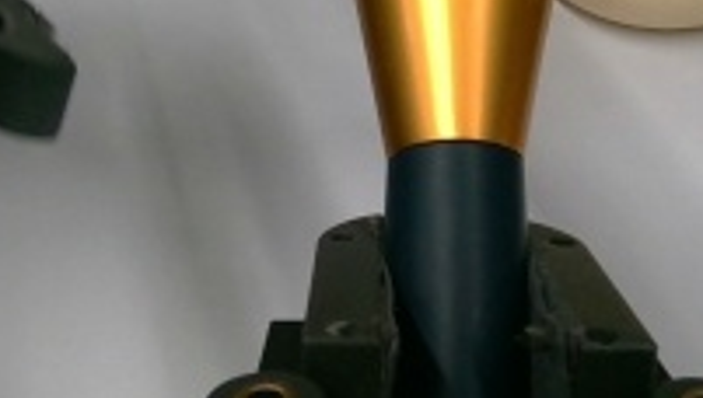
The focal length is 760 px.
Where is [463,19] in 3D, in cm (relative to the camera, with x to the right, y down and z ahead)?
(1.2, -1.9, 8.1)

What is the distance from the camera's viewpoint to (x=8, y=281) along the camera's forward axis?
243mm

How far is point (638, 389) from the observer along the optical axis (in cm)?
6.5

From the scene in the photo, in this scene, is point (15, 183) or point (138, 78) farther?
point (138, 78)

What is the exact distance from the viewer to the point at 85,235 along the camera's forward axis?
9.89 inches

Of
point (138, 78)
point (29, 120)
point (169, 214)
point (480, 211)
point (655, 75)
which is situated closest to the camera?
point (480, 211)

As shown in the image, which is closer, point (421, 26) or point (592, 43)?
point (421, 26)

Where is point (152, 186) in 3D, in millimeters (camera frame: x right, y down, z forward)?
(-68, -4, 262)

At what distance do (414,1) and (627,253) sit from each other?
16.8cm

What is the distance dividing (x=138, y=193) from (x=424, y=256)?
19.8cm

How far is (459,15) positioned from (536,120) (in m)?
0.19

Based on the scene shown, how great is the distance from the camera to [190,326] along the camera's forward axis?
0.741 ft

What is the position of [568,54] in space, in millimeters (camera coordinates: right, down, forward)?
(82, -54, 285)

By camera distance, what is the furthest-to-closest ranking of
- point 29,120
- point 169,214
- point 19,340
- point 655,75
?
point 655,75
point 169,214
point 19,340
point 29,120

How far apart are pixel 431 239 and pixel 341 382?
2.1 centimetres

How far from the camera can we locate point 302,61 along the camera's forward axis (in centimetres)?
29.5

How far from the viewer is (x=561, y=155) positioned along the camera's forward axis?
0.835 ft

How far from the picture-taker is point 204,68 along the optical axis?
29.8 centimetres

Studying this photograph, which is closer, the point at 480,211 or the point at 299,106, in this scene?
the point at 480,211

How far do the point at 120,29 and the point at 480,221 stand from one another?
0.27 m

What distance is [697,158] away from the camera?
0.25 metres

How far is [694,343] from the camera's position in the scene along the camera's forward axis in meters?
0.21

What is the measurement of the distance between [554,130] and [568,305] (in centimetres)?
20.0
